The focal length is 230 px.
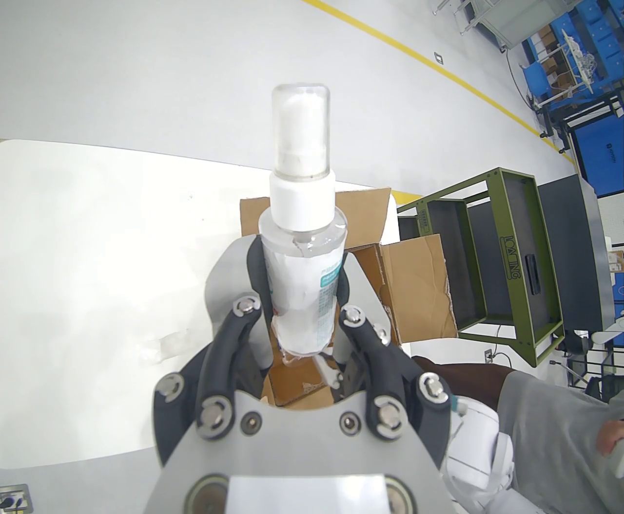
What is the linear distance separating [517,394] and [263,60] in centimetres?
196.5

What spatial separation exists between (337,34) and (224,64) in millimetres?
1030

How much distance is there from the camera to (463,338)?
3.224 ft

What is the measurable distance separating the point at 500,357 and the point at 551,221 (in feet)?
5.110

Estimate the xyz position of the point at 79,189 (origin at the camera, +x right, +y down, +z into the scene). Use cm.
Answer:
(-43.3, -13.5, 42.3)

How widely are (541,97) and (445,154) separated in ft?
12.500

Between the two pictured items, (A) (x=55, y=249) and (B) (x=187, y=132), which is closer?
(A) (x=55, y=249)

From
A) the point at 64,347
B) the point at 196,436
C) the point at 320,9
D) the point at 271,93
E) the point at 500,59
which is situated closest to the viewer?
the point at 196,436

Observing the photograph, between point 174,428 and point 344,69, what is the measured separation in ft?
7.117

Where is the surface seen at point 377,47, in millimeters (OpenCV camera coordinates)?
(615, -1792, 1867)

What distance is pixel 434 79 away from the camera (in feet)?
7.229

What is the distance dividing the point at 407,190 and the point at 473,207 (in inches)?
20.66

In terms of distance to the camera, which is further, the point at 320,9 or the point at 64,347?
the point at 320,9

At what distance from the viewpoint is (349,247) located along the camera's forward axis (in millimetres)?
471

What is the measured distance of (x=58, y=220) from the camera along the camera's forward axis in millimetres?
402

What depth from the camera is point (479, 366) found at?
2.654 ft

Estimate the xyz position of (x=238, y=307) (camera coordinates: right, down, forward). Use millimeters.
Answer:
(-26, 19, 91)

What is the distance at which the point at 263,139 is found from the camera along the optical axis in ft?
4.261

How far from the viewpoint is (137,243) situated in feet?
1.497

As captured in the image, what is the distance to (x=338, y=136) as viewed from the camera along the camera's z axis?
1.539m

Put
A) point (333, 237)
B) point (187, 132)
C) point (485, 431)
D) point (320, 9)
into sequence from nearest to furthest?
point (333, 237), point (485, 431), point (187, 132), point (320, 9)

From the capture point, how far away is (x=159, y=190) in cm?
48.5
